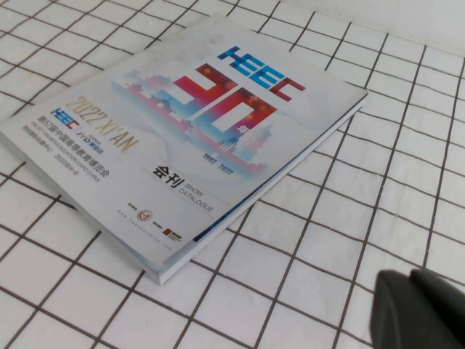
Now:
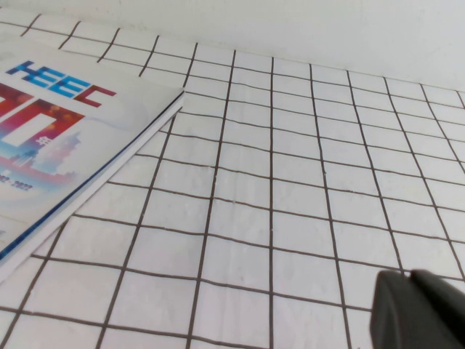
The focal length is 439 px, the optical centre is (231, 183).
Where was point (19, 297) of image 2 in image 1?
[216, 261]
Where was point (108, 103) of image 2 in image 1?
[297, 98]
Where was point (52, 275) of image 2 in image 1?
[240, 248]
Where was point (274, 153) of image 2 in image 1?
[445, 170]
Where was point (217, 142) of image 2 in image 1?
[390, 149]
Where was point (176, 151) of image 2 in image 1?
[349, 153]
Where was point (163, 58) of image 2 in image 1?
[351, 48]
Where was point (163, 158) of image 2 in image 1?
[337, 158]
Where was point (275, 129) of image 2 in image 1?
[451, 143]
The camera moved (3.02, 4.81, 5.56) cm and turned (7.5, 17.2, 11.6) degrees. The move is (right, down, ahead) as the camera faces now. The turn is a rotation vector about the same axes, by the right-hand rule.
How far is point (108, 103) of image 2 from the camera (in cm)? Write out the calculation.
Same point in image 1: (297, 98)
Lens distortion: small
Corrected for the turn = (297, 98) rotated by (-7.5, -17.2, -11.6) degrees = (152, 158)
Disparity in y = 158 - 103 = 55 px
Pixels from centre = 158 - 183 = -25 px
Depth = (focal length · move down - pixels from centre · move ahead) / disparity = (439 · 4.81 - (-25) · 5.56) / 55 = (2111.59 - (-139)) / 55 = 2250.59 / 55 = 40.9 cm
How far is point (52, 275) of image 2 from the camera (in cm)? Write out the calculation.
Same point in image 1: (240, 248)
Lens distortion: small
Corrected for the turn = (240, 248) rotated by (-7.5, -17.2, -11.6) degrees = (124, 322)
Disparity in x = 124 - 52 = 72 px
Pixels from centre = 124 - 231 = -107 px
Depth = (focal length · move right - pixels from centre · move ahead) / disparity = (439 · 3.02 - (-107) · 5.56) / 72 = (1325.78 - (-594.92)) / 72 = 1920.7 / 72 = 26.7 cm
